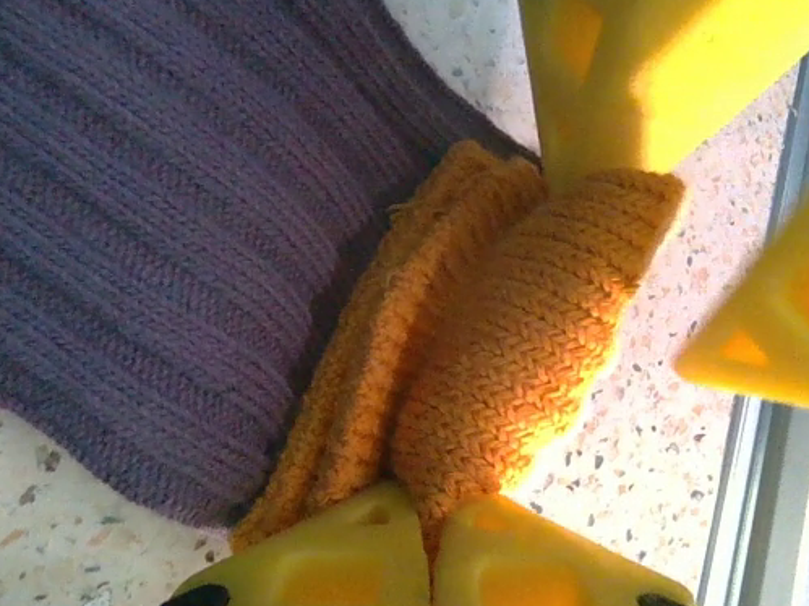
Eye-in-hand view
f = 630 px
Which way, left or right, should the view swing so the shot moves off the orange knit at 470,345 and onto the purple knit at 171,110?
left

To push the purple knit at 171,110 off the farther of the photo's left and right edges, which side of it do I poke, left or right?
left

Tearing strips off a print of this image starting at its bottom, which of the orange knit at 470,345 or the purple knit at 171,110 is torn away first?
the orange knit

